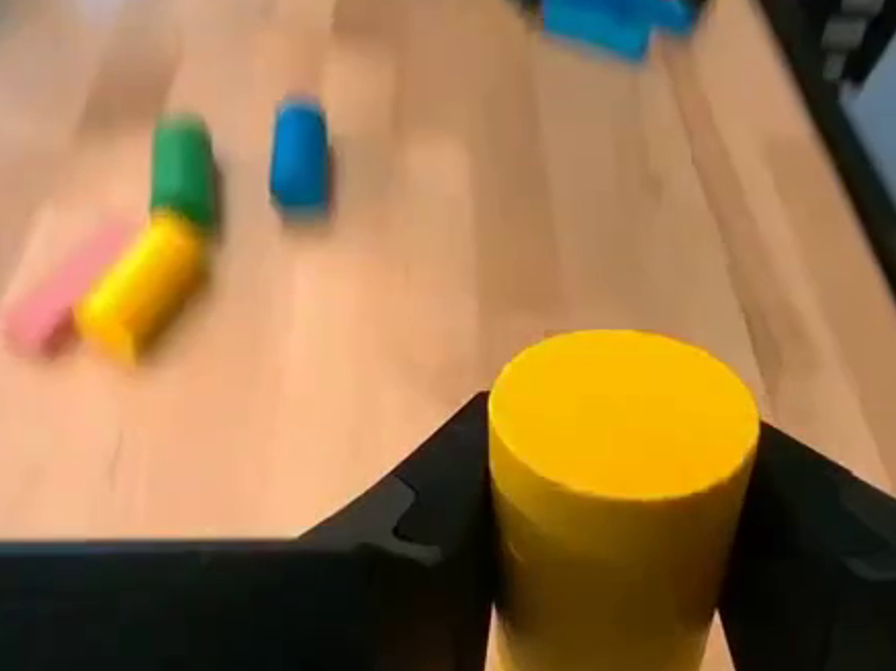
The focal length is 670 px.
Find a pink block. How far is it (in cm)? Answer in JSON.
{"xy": [41, 314], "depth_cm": 30.5}
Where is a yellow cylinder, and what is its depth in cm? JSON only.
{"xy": [622, 414], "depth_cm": 7.5}
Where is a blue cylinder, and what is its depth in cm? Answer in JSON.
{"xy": [299, 154], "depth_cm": 35.4}
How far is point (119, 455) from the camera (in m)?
0.287
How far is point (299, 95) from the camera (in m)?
0.422
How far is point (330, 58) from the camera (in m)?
0.445
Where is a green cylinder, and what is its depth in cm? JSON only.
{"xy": [181, 140], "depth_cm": 35.2}
